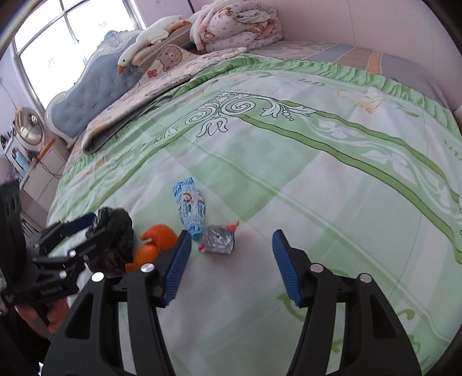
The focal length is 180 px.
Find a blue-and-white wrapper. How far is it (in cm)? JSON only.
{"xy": [190, 208], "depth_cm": 17.3}
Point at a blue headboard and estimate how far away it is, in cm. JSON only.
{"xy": [95, 95], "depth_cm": 116.3}
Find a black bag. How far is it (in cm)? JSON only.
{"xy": [113, 237], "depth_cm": 14.9}
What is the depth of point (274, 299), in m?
0.111
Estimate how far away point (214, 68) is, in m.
0.618
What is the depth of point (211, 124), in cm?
30.7
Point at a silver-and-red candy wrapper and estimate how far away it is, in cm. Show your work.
Position in the image: (218, 240)
Endpoints: (204, 233), (234, 239)
Size in the image = sqrt((234 - 204)^2 + (239 - 233)^2) = 31 px
Physical size: about 2.5 cm
Distance = focal length * physical size / size in the image = 180 * 2.5 / 31 = 14.5 cm
